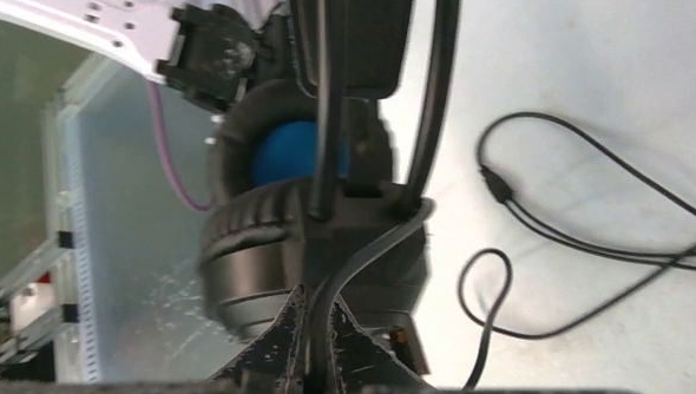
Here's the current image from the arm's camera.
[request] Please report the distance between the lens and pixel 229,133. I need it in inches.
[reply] Around 10.5 inches
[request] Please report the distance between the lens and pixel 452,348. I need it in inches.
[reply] Around 16.0 inches
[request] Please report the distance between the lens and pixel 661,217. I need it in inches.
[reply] Around 13.5 inches
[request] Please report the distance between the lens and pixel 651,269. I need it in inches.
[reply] Around 13.4 inches
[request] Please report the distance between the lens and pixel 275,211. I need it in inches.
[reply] Around 7.4 inches
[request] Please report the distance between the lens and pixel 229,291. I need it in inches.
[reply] Around 7.8 inches
